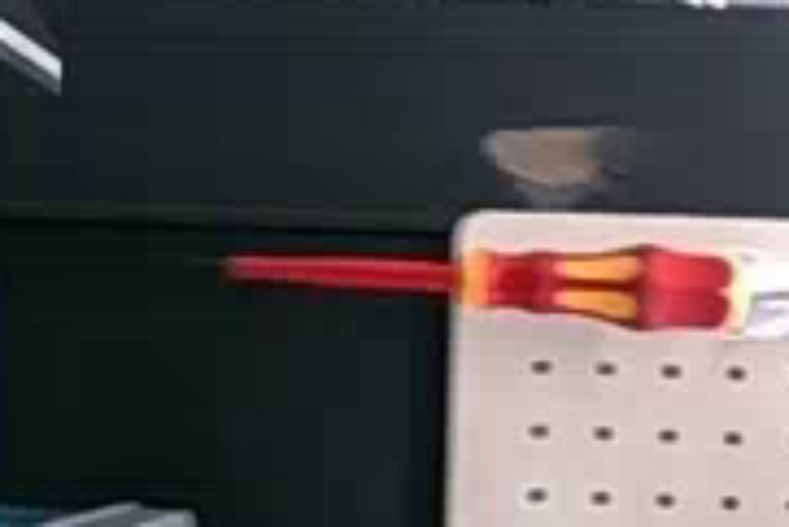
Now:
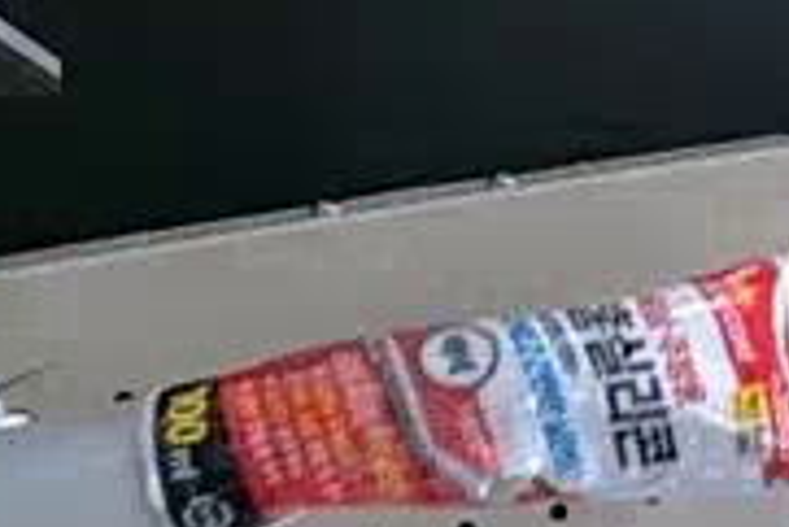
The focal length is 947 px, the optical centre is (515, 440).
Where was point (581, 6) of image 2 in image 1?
out of view
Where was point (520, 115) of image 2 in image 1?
out of view
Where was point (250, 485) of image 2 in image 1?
out of view
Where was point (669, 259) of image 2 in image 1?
out of view
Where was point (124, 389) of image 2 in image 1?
out of view
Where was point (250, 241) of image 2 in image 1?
out of view
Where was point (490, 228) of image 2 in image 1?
out of view
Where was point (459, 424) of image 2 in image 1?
out of view
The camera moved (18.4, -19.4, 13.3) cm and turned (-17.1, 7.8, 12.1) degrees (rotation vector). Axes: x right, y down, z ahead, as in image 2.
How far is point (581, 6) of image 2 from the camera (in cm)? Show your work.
Match in image 1: out of view, so can't triangulate
Depth ≈ 26.4 cm
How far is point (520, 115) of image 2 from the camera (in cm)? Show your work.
Match in image 1: out of view, so can't triangulate
Depth ≈ 27.0 cm
